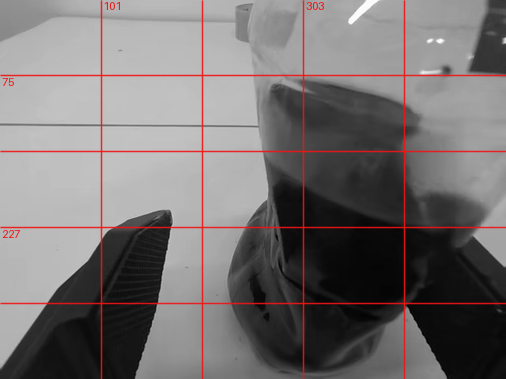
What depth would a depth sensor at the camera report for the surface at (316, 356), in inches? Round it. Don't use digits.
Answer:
Three inches
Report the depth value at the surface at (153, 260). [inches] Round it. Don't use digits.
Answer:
Three inches
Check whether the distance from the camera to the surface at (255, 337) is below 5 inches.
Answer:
Yes
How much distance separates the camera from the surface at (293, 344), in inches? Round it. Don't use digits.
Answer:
Three inches
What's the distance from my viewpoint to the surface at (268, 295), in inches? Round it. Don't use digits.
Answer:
Three inches
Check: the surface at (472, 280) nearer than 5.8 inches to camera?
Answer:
Yes
